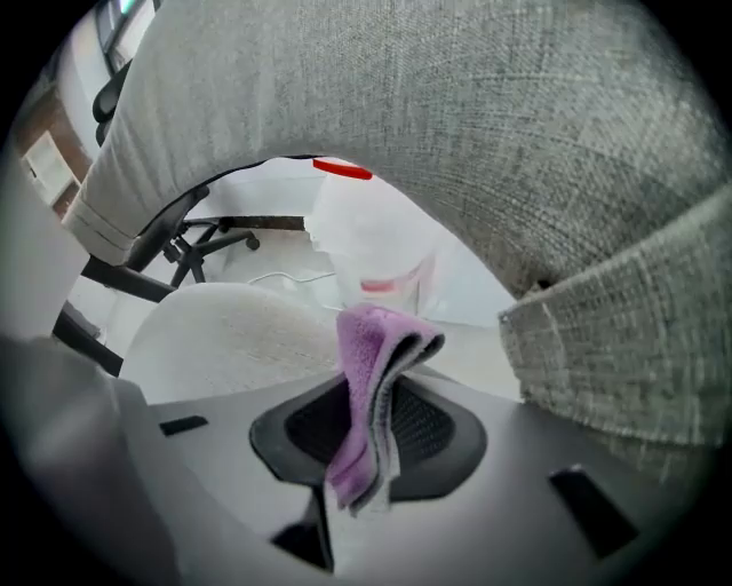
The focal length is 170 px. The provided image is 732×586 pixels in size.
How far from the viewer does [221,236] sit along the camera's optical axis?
88.4 centimetres

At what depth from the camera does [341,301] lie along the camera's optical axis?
690mm

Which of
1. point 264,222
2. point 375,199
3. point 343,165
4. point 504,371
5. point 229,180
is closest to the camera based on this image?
point 343,165

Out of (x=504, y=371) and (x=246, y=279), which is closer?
(x=504, y=371)

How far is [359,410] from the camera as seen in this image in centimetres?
8.7

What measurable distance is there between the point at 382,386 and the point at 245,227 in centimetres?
119.4

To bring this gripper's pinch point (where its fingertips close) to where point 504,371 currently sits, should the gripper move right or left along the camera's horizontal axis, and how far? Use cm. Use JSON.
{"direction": "right", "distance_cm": 48.8}

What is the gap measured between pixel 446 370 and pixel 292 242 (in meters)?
0.88

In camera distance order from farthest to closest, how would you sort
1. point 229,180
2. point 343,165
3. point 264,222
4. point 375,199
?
point 264,222
point 229,180
point 375,199
point 343,165

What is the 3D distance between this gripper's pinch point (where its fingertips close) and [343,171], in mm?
242

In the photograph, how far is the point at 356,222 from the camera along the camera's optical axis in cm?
29.2

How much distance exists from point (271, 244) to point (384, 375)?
0.95m

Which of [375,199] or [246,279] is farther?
[246,279]

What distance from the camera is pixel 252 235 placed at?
767 mm

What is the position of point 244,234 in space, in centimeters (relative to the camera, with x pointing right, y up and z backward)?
(-64.1, 27.5, -74.2)

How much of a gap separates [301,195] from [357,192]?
0.55 m

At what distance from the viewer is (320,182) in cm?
60.1

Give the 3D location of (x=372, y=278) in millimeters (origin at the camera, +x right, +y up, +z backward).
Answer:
(5, 22, -401)

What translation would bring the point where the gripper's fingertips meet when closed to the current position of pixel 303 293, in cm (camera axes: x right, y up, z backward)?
(-27.7, 3.0, -60.1)

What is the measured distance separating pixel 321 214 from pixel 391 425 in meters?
0.33

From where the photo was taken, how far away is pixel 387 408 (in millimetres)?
89

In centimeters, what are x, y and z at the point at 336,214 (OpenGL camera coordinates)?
(-5.9, 13.1, -29.0)

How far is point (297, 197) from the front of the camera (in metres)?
0.67

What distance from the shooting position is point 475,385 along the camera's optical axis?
1.552ft

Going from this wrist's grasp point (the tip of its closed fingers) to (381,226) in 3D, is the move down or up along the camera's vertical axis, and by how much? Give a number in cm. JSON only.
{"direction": "up", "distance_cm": 16.4}

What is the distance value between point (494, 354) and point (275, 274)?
96.9cm

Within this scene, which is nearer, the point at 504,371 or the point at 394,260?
the point at 394,260
